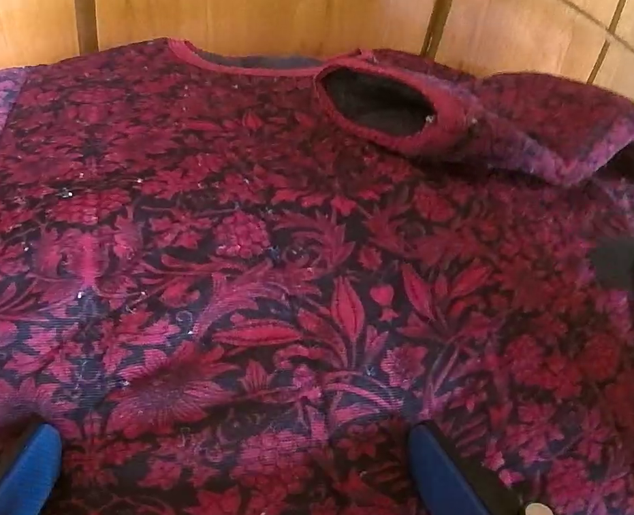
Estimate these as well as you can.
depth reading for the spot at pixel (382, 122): 209 millimeters
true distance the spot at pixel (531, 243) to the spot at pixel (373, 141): 90 millimeters
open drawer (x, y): open drawer not found
